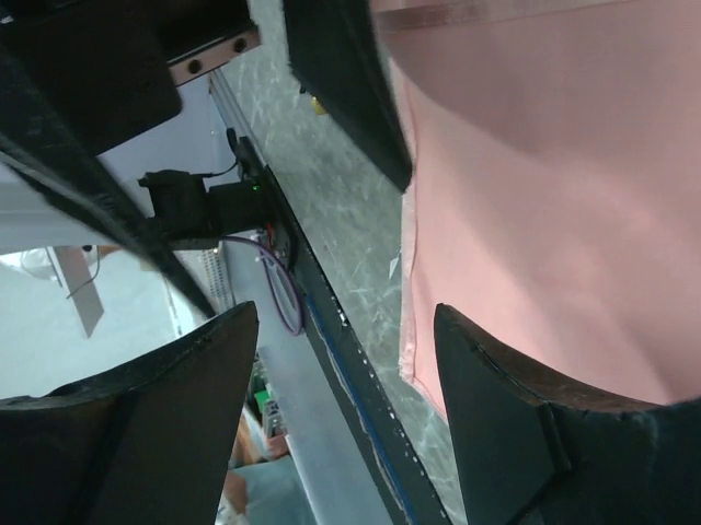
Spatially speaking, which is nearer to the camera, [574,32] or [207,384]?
[207,384]

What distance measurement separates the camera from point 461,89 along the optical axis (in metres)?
0.200

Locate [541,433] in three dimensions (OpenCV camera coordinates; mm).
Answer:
(26, 25, 60)

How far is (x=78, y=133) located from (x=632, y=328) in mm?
182

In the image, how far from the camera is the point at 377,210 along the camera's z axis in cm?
30.1

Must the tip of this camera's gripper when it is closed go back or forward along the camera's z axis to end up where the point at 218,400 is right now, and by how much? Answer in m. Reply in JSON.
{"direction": "back", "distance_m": 0.039}

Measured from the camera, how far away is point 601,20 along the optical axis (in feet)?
0.449

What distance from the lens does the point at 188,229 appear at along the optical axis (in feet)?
1.533

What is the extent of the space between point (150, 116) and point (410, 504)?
35.3 centimetres

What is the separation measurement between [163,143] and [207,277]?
0.349 m

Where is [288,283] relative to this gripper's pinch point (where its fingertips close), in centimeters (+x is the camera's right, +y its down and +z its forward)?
(-7.9, 1.0, 37.1)

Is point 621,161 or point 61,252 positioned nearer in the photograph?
point 621,161

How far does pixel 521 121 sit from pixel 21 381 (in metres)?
3.229

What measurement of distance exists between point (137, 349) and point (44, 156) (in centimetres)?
308.0

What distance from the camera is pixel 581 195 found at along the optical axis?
0.158 meters

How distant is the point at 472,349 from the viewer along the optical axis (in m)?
0.100

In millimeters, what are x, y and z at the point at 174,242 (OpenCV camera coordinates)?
(-198, -19, 461)

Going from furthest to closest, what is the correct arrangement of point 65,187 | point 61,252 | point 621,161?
point 61,252 → point 621,161 → point 65,187

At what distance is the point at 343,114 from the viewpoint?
0.514 feet

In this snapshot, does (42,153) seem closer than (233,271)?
Yes

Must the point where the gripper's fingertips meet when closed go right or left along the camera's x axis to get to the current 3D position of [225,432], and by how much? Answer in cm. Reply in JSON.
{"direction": "left", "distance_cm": 3.1}

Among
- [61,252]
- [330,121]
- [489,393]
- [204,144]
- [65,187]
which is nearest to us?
[489,393]

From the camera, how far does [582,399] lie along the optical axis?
0.068m

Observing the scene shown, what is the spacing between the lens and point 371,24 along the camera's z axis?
0.430 ft

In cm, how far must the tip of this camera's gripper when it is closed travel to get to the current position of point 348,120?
6.9

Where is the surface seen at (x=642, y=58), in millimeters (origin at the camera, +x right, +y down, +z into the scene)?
(86, -61, 129)

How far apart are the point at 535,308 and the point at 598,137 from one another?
77mm
